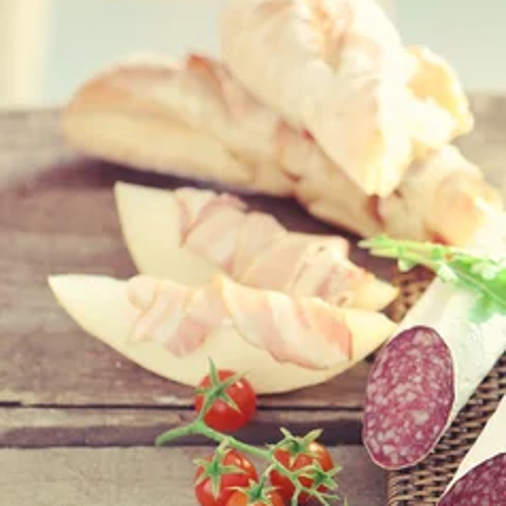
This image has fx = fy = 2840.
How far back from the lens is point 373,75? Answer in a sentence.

Its depth is about 1.30 metres.

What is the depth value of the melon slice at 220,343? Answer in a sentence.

It's roughly 1.22 metres from the lens.

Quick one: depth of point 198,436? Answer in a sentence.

The depth is 1.21 metres.

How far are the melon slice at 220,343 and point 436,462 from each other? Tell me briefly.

About 0.12 metres apart.

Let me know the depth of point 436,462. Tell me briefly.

1.16 metres, roughly.

